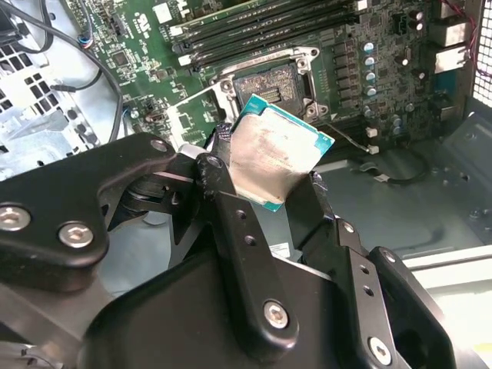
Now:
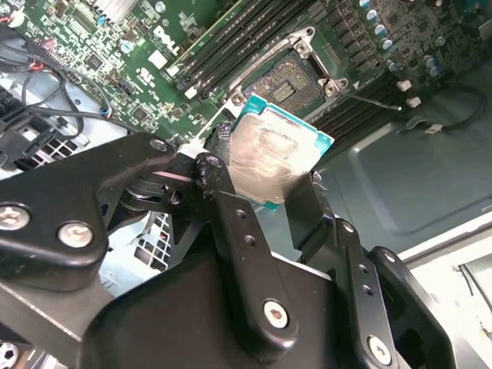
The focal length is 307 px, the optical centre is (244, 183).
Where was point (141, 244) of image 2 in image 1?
hidden
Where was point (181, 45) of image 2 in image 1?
[192, 10]
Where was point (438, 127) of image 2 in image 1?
[385, 178]
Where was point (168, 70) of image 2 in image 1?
[172, 28]
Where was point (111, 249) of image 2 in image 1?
hidden
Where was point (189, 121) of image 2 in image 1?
[169, 87]
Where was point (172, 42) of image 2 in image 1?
[184, 3]
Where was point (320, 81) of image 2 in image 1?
[305, 99]
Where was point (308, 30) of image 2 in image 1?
[313, 50]
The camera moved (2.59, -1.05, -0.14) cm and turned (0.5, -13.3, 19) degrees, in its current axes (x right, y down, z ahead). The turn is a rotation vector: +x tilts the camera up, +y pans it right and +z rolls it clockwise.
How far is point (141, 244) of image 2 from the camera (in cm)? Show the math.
Match in image 1: hidden, so can't triangulate
Depth by eye ≈ 32.4 cm
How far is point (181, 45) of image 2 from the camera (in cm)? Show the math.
Match in image 1: (192, 10)
Lens distortion: small
With the camera's turn undone = (192, 10) rotated by (-0.5, 13.3, -19) degrees = (212, 33)
Disparity in x = 212 - 181 = 31 px
Pixels from centre = 212 - 244 = -32 px
Depth = (focal length · move right - pixels from centre · move ahead) / disparity = (307 · 2.59 - (-32) · (-0.14)) / 31 = (795.13 - 4.48) / 31 = 790.65 / 31 = 25.5 cm
